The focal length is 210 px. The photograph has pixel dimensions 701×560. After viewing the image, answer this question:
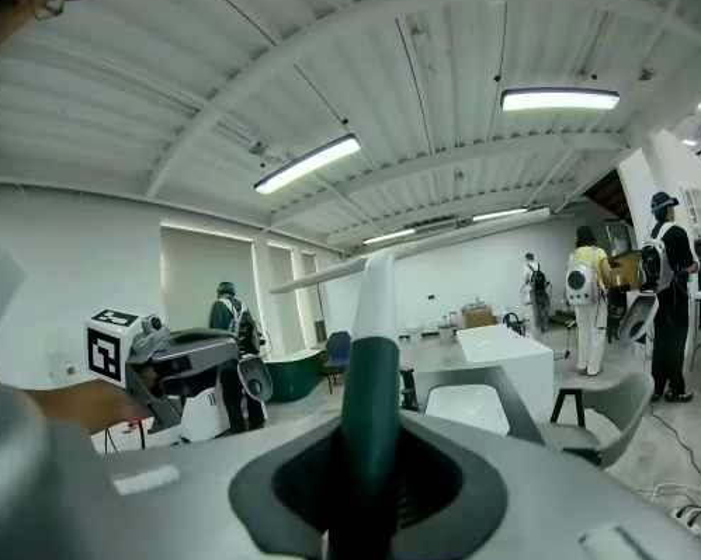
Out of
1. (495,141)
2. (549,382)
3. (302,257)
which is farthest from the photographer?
(302,257)

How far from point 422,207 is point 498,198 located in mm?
1594

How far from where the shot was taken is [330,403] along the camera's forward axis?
2629 millimetres

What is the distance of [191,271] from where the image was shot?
264.0 centimetres

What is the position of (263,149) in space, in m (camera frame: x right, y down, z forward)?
(-0.749, -1.118, 1.651)

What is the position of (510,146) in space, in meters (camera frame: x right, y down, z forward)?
(1.970, -1.770, 2.079)

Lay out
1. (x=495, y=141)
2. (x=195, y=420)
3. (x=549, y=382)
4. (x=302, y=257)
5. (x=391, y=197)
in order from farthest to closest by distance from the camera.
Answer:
1. (x=302, y=257)
2. (x=391, y=197)
3. (x=495, y=141)
4. (x=195, y=420)
5. (x=549, y=382)

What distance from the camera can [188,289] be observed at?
8.360ft

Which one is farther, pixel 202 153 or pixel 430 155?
pixel 430 155

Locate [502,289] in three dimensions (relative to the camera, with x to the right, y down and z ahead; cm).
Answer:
(379.9, 17.5, 458.6)

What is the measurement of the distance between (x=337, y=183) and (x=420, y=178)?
1308mm

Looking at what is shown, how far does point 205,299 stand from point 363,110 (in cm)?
300.9

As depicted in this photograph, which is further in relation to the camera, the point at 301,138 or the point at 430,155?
the point at 430,155

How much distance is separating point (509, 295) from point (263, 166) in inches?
224.73

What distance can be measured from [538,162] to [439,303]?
3869mm

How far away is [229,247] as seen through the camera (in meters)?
3.34

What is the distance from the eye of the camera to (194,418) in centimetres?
161.6

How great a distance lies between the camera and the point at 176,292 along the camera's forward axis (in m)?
2.37

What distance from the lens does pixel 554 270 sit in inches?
155.01

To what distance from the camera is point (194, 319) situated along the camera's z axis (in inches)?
99.02

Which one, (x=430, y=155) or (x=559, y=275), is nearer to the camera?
(x=430, y=155)

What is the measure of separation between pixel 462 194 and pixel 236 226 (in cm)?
419.6

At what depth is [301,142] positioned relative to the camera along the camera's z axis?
2.11 metres
